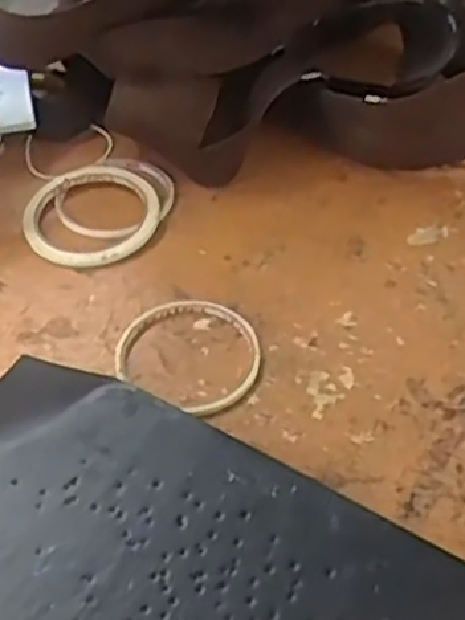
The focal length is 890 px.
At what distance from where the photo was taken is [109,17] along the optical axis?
60.6 cm

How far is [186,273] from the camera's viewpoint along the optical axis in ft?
1.867

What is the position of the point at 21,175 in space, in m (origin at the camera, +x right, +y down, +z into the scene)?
(-0.157, -0.100, 0.649)

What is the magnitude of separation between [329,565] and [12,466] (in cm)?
16.3

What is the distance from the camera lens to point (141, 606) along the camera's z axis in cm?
39.7

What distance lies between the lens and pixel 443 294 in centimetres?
55.6

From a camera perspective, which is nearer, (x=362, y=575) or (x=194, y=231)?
(x=362, y=575)

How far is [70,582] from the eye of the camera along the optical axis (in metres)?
0.403

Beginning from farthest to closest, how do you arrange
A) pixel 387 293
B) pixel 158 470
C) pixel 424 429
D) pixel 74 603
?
pixel 387 293, pixel 424 429, pixel 158 470, pixel 74 603

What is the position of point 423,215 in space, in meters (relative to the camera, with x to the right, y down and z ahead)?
(0.128, -0.064, 0.608)

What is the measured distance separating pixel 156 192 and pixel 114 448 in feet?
0.752

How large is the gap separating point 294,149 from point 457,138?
0.111 meters

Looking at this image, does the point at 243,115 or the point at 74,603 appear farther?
the point at 243,115

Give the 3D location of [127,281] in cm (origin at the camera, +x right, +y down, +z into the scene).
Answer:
(-6.8, -1.8, 56.9)

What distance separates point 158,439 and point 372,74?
1.299 feet

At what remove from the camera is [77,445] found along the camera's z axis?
0.455m

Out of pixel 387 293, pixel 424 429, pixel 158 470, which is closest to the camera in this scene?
pixel 158 470

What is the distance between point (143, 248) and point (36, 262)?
7.2 centimetres

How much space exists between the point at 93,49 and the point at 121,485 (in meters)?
0.326

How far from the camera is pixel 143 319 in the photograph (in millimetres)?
542

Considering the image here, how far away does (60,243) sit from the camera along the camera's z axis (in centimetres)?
58.6

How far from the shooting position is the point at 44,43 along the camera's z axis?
0.587 meters

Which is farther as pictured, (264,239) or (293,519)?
(264,239)
